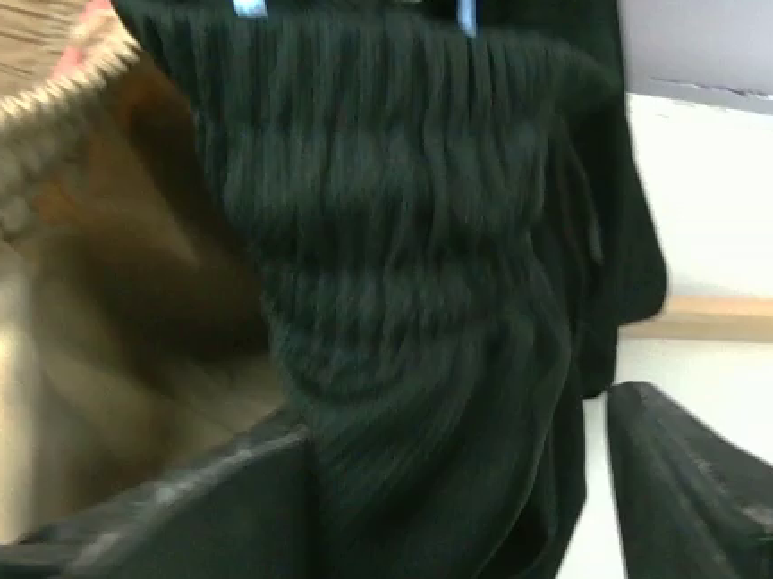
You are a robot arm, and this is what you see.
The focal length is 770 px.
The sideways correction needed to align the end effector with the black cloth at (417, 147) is 0.8 centimeters to the left.
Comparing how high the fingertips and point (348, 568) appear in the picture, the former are higher.
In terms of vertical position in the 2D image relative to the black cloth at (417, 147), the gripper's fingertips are further down.
